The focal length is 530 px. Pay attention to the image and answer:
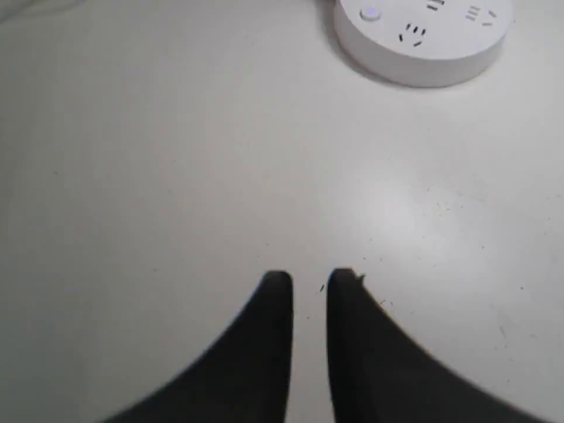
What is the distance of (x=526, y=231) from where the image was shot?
0.358 m

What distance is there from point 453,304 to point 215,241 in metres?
0.157

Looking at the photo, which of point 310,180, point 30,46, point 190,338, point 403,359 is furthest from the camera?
point 30,46

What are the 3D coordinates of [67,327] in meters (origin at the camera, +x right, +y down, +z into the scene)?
(-0.126, 0.068, 0.324)

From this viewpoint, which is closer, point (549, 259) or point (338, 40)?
point (549, 259)

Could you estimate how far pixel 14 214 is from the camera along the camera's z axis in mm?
359

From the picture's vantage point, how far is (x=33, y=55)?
427 mm

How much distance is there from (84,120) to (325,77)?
188mm

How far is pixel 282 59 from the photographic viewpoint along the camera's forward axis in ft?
1.419

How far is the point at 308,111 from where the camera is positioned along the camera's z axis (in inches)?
15.97

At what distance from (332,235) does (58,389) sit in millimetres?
184

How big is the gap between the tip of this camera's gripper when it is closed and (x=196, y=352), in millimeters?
210

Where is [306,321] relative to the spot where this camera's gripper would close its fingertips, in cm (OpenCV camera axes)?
(0.9, 4.4, 20.3)

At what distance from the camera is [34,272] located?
34.0 cm

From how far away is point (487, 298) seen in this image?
0.335m

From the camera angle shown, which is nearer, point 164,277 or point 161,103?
point 164,277

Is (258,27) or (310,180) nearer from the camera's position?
(310,180)

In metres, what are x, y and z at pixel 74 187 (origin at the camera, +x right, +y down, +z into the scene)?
(-0.142, -0.017, 0.369)

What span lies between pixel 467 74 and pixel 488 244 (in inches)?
5.79

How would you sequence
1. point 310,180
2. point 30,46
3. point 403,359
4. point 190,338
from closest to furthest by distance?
point 403,359
point 190,338
point 310,180
point 30,46

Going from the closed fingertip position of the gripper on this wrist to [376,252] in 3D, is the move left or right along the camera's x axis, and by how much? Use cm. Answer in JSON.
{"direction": "right", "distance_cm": 5.6}

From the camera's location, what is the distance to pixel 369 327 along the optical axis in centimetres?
8.9

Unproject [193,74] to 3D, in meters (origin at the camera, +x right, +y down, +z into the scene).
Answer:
(-0.071, -0.109, 0.422)

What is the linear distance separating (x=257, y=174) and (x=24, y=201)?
0.156m

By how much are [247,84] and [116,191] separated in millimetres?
132

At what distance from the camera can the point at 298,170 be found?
0.379m

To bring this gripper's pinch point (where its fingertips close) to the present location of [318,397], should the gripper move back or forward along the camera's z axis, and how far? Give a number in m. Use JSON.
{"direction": "forward", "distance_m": 0.183}
